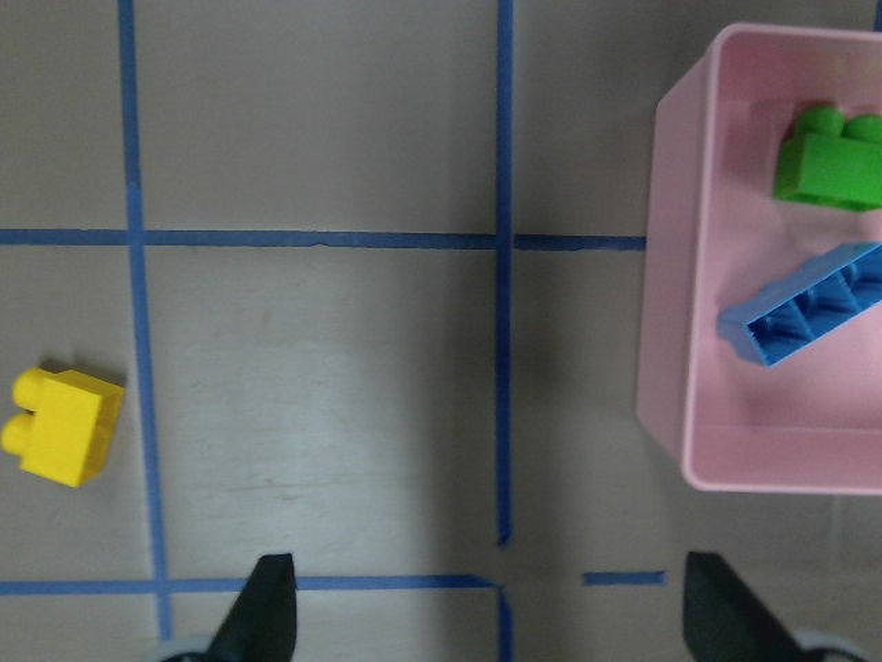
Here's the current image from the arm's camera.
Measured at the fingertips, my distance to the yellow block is 0.34 m.
